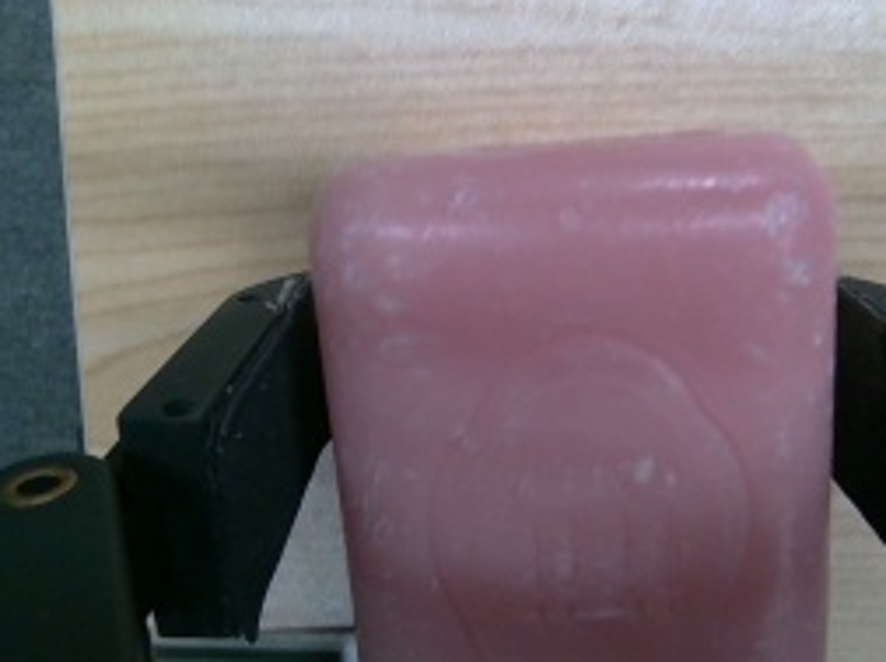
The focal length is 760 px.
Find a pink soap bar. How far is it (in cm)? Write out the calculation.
Position in the image: (576, 292)
Endpoints: (337, 434), (828, 434)
Apparent size = 828 - 337 = 491 px
Real size ≈ 4.5 cm
Depth = focal length · real size / apparent size = 760 · 4.5 / 491 = 7.0 cm
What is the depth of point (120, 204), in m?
0.10
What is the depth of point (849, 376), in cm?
8.4
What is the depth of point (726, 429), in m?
0.07
